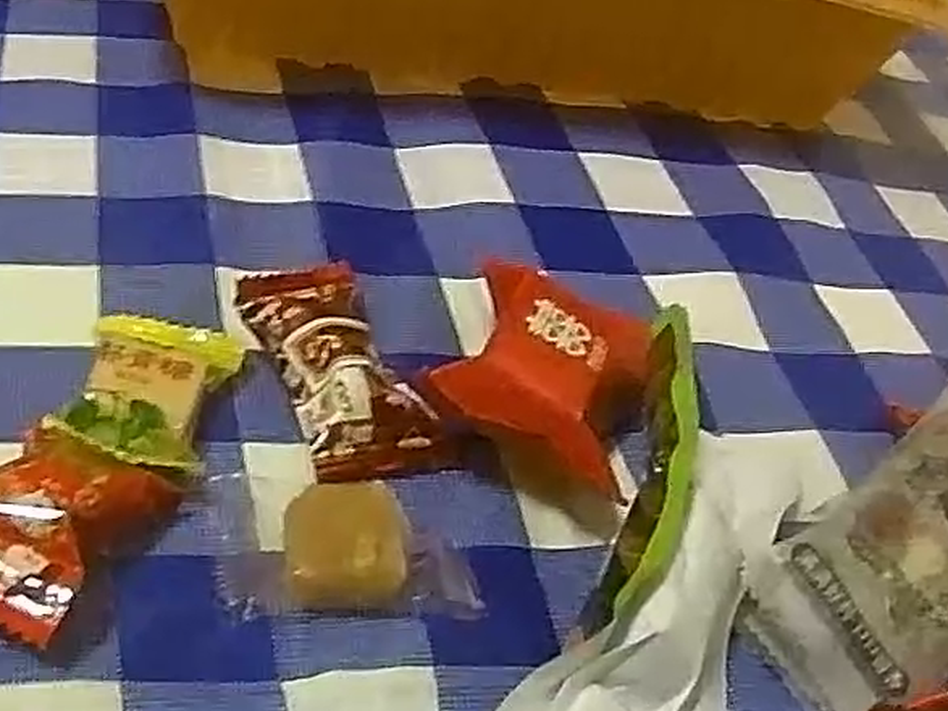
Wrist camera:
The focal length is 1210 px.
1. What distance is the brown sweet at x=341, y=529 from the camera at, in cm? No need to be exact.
The brown sweet at x=341, y=529 sits about 22 cm away.
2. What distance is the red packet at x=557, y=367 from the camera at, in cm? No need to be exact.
The red packet at x=557, y=367 sits about 24 cm away.
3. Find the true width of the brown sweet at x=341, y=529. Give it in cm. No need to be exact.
The brown sweet at x=341, y=529: about 2 cm.
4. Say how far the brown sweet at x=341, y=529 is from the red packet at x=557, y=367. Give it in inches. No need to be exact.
Roughly 2 in in a straight line.
